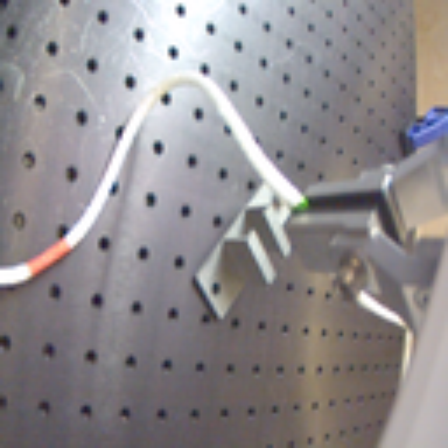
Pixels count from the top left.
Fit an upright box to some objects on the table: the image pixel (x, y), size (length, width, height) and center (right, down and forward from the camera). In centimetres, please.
gray metal bracket: [239, 257]; [8.3, 3.4, 2.9]; [2.2, 1.2, 24.5] cm

